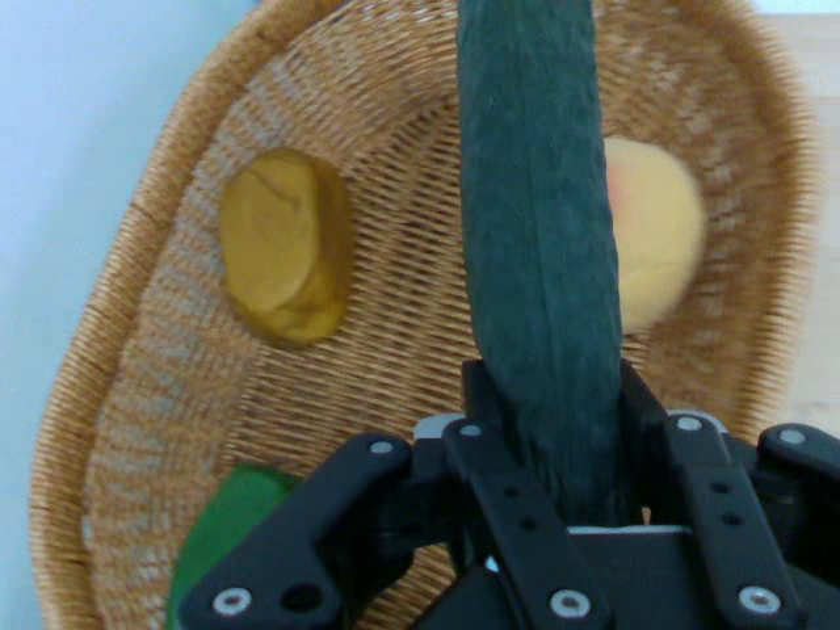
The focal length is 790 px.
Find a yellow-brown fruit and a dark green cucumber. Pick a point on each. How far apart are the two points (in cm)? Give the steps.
Yellow-brown fruit: at (286, 244), depth ≈ 33.0 cm
Dark green cucumber: at (538, 251), depth ≈ 17.2 cm
Difference across the image ≈ 8.3 cm
Depth difference = 33.0 − 17.2 = 15.8 cm
Distance = √(difference across the image² + depth difference²) = √(8.3² + 15.8²) = 17.8 cm
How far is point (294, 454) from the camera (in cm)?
35.6
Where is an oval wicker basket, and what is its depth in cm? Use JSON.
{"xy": [159, 197], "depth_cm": 34.0}
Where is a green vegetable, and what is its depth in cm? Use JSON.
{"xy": [230, 526], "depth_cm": 28.5}
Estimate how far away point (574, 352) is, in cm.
16.8
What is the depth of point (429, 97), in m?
0.39
